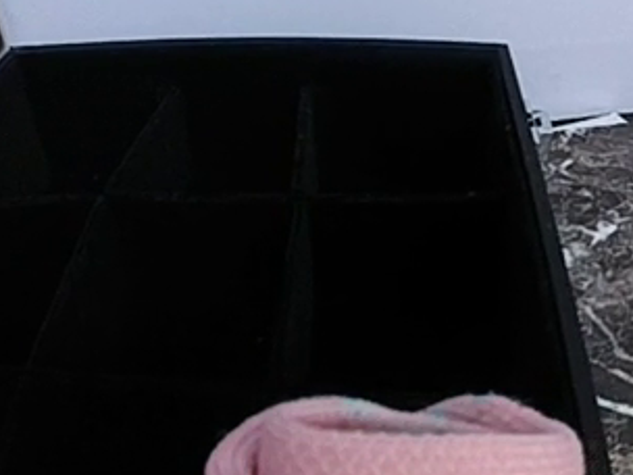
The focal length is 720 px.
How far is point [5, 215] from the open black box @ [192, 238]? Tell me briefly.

Approximately 7.9 cm.

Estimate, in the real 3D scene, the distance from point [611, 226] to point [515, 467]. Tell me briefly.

Approximately 28.7 cm.

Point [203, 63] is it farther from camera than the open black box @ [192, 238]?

yes

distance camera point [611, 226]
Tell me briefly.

Maybe 32.3 cm.

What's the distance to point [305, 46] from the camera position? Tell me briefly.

30.7 cm or so.

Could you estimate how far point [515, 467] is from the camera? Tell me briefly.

6.4 cm from the camera.

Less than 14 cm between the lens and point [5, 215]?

no

